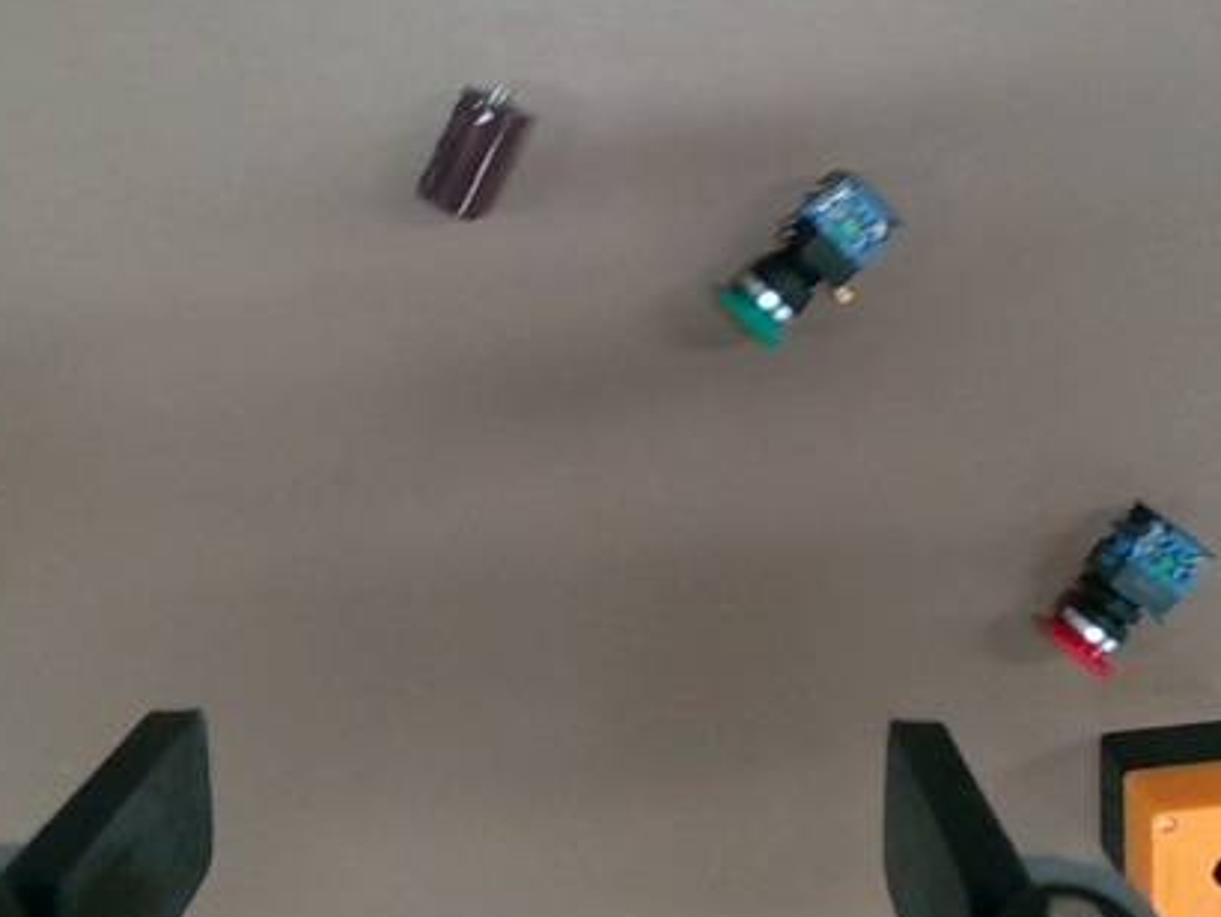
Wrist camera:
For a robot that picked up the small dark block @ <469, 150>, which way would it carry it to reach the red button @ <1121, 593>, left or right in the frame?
right
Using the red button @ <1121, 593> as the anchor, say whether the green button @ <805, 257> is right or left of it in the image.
left
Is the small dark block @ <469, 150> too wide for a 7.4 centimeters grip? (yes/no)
No.
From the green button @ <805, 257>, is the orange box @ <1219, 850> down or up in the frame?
down
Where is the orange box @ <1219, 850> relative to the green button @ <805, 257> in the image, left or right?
right
